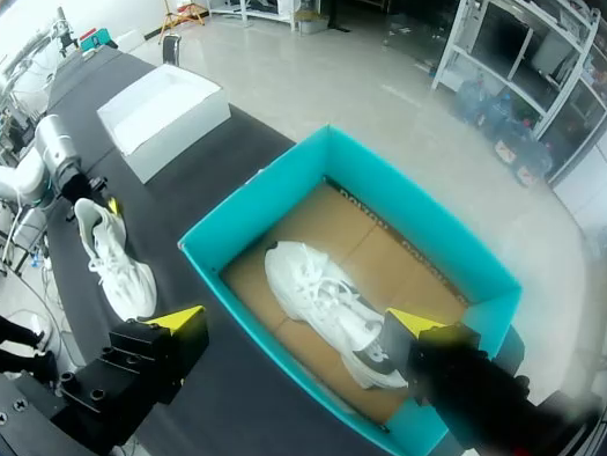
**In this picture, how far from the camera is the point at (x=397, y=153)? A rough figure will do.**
roughly 1.57 m

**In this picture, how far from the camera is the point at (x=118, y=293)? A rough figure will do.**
roughly 0.32 m

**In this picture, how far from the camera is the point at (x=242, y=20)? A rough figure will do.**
roughly 2.89 m

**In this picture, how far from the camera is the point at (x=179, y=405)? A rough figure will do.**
roughly 0.30 m

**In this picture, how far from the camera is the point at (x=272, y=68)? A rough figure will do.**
roughly 2.04 m

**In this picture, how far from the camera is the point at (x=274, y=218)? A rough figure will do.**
roughly 0.44 m

